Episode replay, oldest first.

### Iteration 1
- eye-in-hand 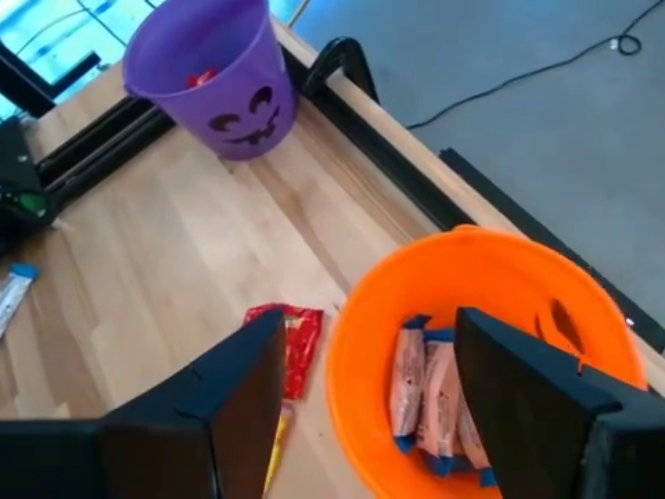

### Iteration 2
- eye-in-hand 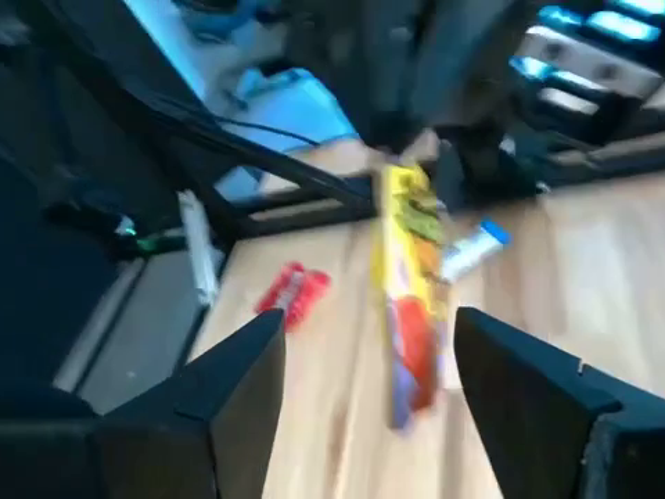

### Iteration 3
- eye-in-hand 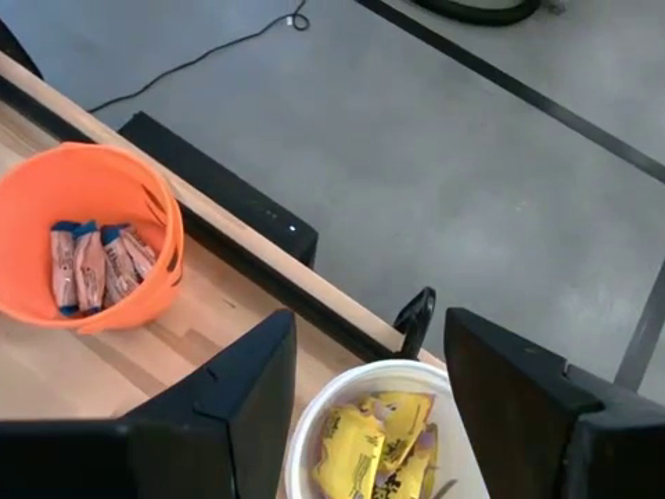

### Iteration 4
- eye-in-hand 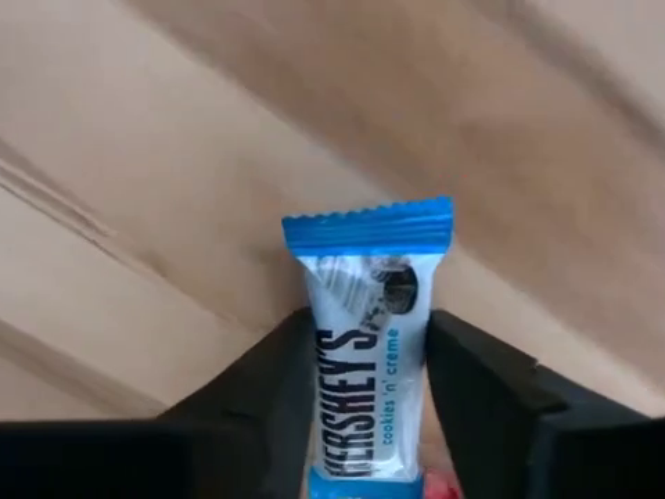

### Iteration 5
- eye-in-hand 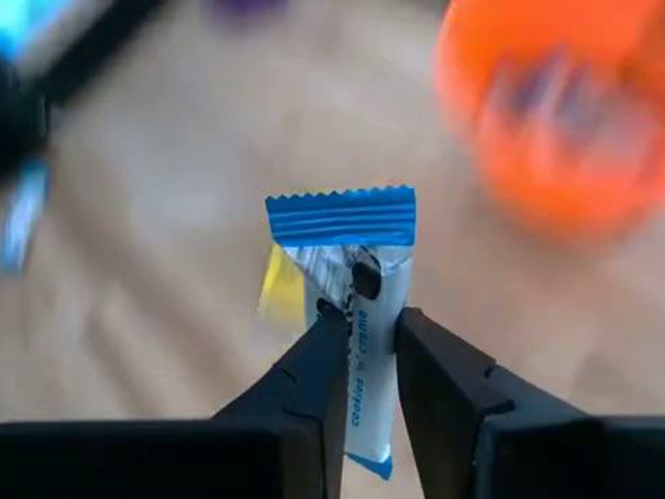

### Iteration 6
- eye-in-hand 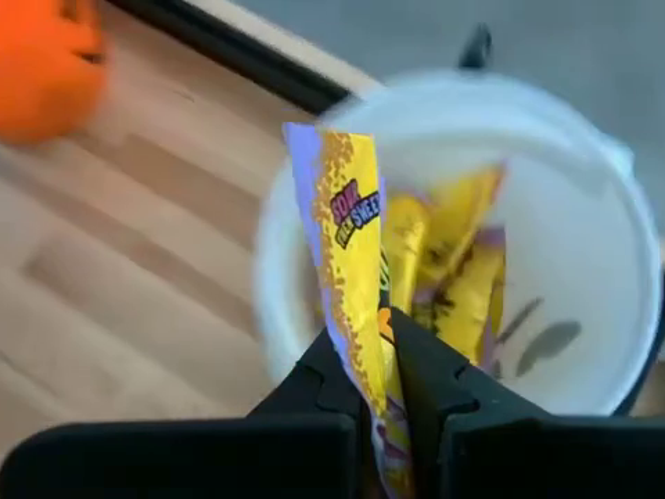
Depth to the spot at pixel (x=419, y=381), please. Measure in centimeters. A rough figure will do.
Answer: 7 cm
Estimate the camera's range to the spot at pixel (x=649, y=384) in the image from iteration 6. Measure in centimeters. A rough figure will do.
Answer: 26 cm
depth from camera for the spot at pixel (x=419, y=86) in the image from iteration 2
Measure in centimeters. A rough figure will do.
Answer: 10 cm
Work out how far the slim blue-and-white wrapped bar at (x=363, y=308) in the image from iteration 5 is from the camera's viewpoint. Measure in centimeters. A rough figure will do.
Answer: 10 cm
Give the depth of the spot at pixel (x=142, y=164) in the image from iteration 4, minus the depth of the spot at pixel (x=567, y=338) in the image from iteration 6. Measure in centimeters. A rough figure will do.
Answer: -10 cm
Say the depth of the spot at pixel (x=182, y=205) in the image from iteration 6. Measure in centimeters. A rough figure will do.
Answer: 29 cm
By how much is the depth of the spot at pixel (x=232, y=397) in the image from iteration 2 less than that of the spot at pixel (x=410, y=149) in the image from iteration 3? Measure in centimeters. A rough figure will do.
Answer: 147 cm
